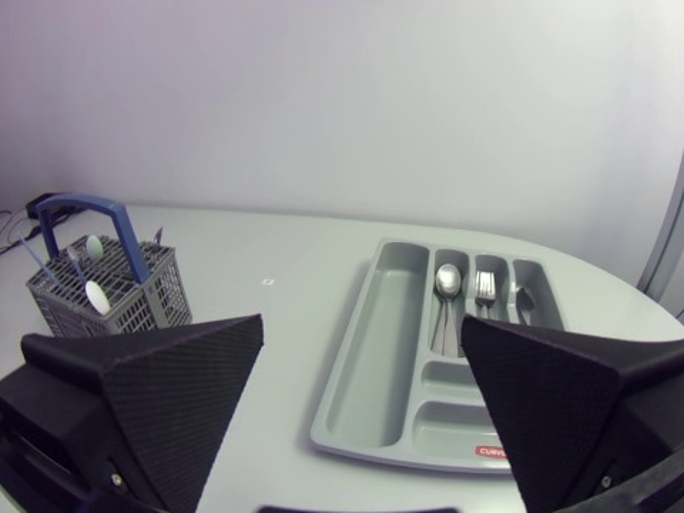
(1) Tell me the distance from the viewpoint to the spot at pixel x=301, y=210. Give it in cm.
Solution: ~76.0 centimetres.
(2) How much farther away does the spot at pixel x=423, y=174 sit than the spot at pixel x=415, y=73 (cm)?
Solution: ~11.1 centimetres.
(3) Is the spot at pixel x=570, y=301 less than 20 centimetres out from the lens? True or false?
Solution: False.
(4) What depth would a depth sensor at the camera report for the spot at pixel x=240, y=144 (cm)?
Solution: ~69.7 centimetres.
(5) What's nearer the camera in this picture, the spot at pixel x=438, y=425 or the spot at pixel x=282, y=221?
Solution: The spot at pixel x=438, y=425.
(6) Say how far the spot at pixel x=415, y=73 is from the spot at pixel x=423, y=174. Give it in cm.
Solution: ~21.9 centimetres.
